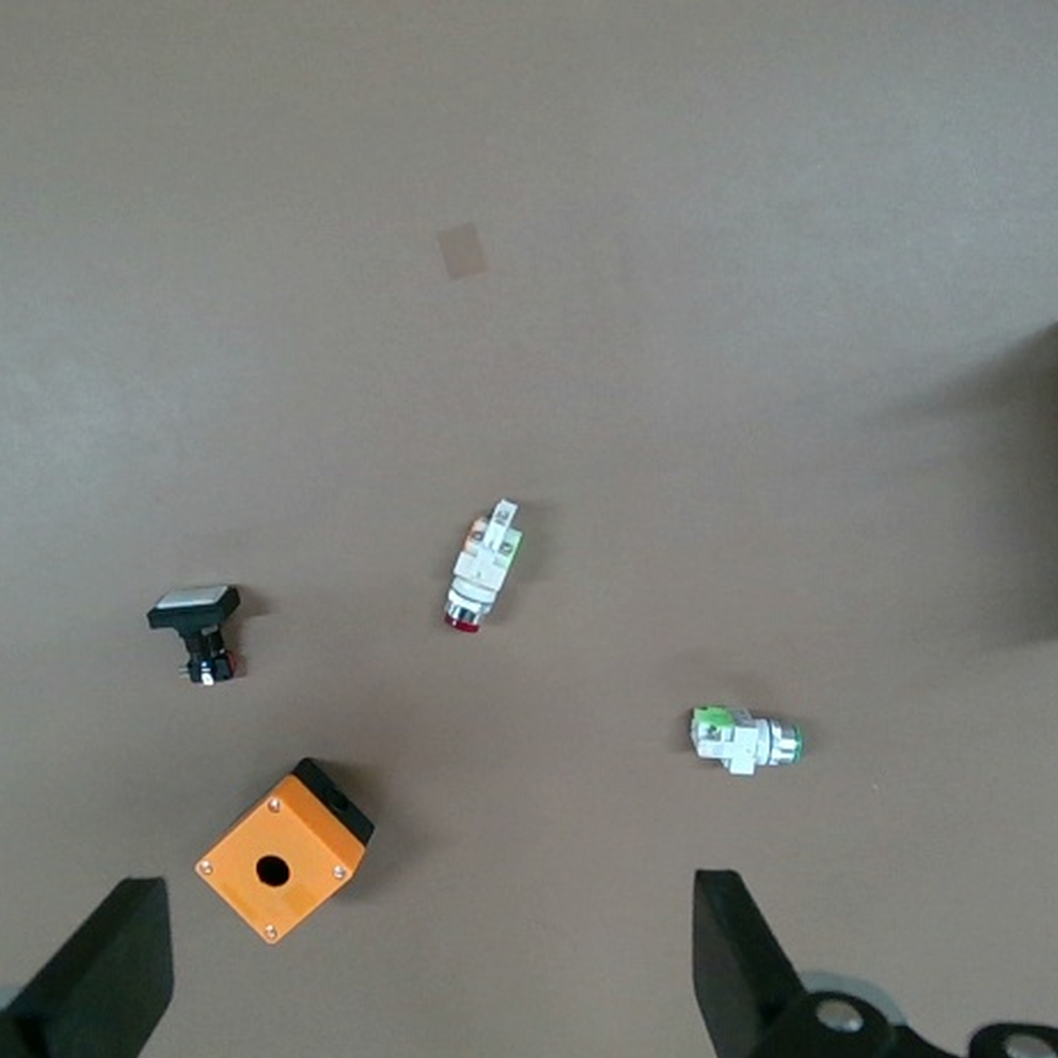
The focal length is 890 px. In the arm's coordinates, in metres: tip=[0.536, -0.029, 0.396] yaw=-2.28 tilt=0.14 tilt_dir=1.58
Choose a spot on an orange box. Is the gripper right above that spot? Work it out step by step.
Orange box: at (294, 848)
Going straight down, the gripper lands at: (546, 540)
Error right in the picture: about -0.155 m
Error up in the picture: about -0.183 m
Picture right, in the arm's axes = (cos(yaw), sin(yaw)) = (cos(-2.28), sin(-2.28)) = (-0.651, -0.759)
Picture up, in the arm's axes = (-sin(yaw), cos(yaw)) = (0.759, -0.651)
Move = error right * picture right + error up * picture up = -0.155 * (-0.651, -0.759) + (-0.183) * (0.759, -0.651) = (-0.038, 0.237) m
Target = tip + move = (0.536, -0.029) + (-0.038, 0.237) = (0.498, 0.208) m
Length of the move = sqrt((-0.038)^2 + 0.237^2) = 0.240 m
Lined up (within 0.02 m)? 0.240 >= 0.02, so no
